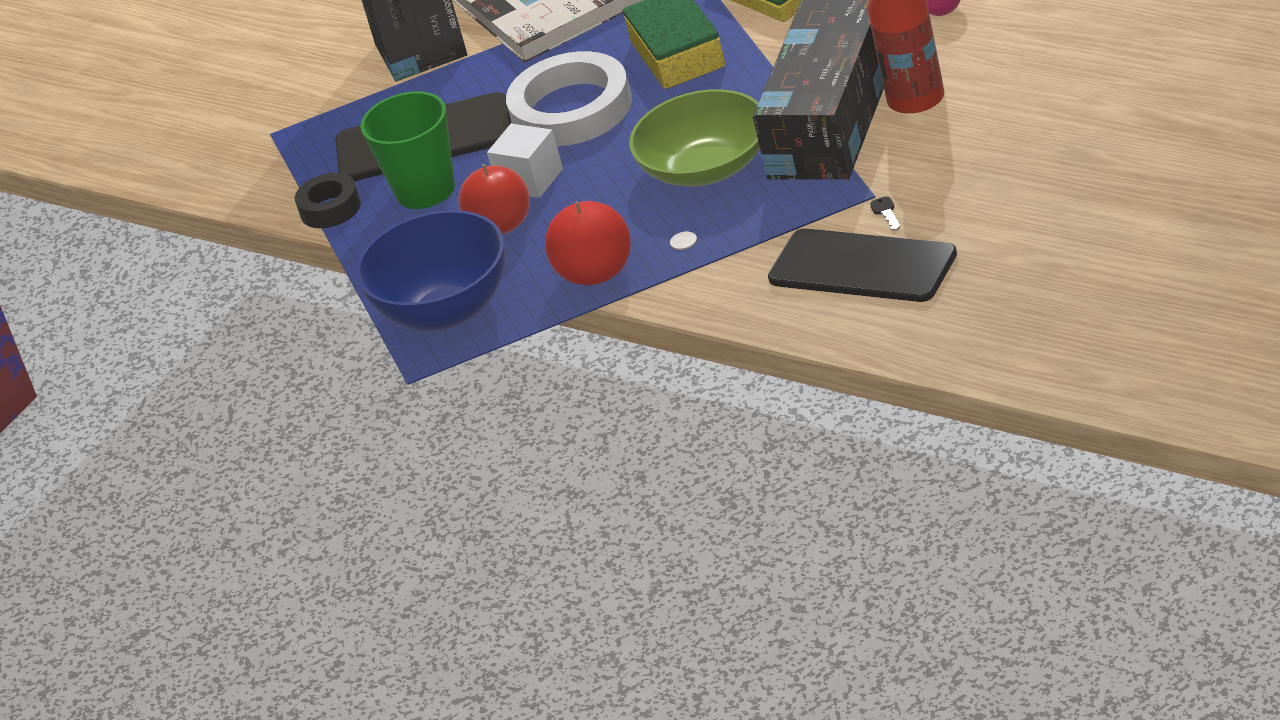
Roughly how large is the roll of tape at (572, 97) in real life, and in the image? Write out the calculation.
Physical size ≈ 10.8 cm
Endpoints: (509, 113), (628, 84)
Size in the image = sqrt((628 - 509)^2 + (113 - 84)^2) = 122 px
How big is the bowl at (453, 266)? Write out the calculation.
Physical size ≈ 12.2 cm
Endpoints: (361, 289), (504, 254)
Size in the image = sqrt((504 - 361)^2 + (289 - 254)^2) = 147 px
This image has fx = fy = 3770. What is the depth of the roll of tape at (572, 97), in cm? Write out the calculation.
Distance from the camera = focal length * physical size / size in the image = 3770 * 10.8 / 122 = 333.7 cm
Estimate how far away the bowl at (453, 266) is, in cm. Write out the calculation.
Distance from the camera = focal length * physical size / size in the image = 3770 * 12.2 / 147 = 312.9 cm
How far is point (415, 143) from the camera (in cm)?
320.8
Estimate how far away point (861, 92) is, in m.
3.190
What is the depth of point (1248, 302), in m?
2.929
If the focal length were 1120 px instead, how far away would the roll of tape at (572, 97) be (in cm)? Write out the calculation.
Distance from the camera = focal length * physical size / size in the image = 1120 * 10.8 / 122 = 99.1 cm
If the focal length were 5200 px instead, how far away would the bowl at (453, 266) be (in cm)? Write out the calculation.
Distance from the camera = focal length * physical size / size in the image = 5200 * 12.2 / 147 = 431.6 cm
